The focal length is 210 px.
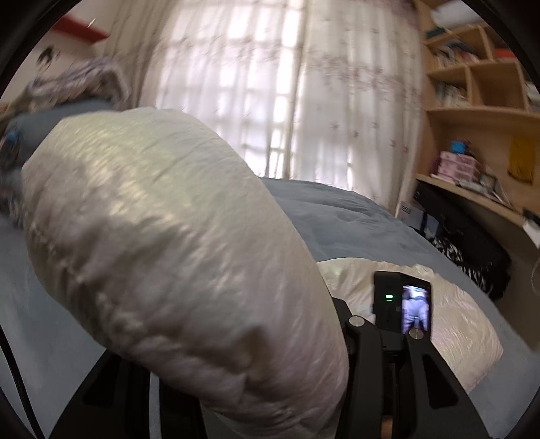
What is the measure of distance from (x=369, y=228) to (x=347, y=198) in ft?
1.169

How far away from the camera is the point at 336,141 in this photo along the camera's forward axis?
1129 mm

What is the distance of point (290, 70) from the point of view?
968 millimetres

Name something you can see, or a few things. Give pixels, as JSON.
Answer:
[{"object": "jacket", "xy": [161, 236]}]

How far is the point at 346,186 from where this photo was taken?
126.4 cm

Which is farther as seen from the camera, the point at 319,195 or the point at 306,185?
the point at 306,185

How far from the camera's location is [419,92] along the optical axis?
901 millimetres

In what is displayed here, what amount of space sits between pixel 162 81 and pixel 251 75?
544 mm

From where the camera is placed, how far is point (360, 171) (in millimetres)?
1202

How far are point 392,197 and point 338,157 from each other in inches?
16.68

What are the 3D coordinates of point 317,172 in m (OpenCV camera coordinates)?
(0.294, -0.341, 1.207)

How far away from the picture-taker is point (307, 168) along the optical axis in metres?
1.199

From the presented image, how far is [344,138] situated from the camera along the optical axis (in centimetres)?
112.5

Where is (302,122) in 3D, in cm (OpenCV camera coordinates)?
(19.3, -61.3, 109.1)

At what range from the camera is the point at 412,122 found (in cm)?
98.3

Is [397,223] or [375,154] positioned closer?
[397,223]

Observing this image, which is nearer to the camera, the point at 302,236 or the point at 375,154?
the point at 302,236

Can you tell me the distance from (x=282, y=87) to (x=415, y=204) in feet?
3.480
